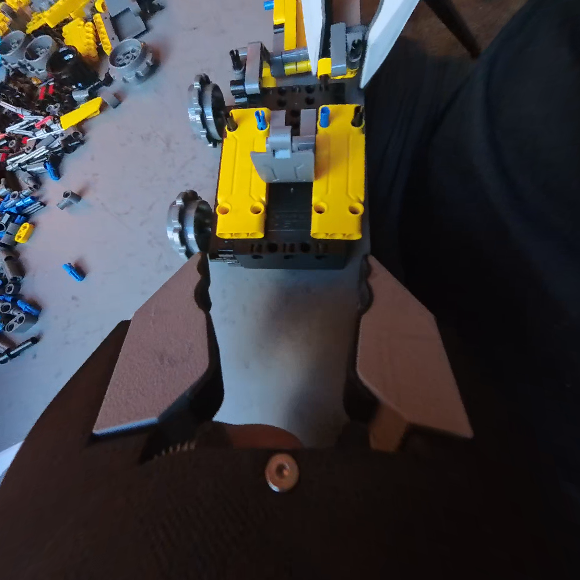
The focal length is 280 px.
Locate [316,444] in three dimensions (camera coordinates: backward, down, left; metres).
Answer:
(-0.137, 0.074, -0.013)

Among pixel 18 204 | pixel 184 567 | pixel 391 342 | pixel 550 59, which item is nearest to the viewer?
pixel 184 567

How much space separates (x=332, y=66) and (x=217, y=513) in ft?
0.604

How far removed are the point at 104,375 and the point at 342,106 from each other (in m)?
0.154

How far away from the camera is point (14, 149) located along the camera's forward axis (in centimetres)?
22.3

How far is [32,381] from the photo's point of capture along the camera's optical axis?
0.175m

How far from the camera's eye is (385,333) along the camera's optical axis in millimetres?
85

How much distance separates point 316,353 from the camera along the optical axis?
14.7cm

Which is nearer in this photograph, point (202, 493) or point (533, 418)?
point (202, 493)

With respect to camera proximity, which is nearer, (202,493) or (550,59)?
(202,493)

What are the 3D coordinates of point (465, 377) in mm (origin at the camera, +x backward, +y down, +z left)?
(-73, 22, -45)

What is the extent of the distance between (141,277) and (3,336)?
106 mm

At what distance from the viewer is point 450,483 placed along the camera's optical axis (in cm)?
5.2

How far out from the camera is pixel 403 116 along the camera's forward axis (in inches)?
10.06

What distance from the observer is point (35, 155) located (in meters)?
0.215

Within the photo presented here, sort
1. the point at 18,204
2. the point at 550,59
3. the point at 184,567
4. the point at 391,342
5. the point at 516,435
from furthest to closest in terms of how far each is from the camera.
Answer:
the point at 18,204 > the point at 550,59 > the point at 391,342 > the point at 516,435 > the point at 184,567

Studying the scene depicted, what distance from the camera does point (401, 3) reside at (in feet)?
0.420

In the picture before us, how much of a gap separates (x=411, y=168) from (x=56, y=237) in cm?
28.8

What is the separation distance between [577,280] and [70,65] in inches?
14.18

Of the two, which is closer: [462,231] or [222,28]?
[462,231]

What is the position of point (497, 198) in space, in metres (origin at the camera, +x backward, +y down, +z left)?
(-0.157, -0.052, -0.118)

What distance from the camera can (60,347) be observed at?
17.7 centimetres

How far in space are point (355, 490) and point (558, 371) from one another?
0.158 meters
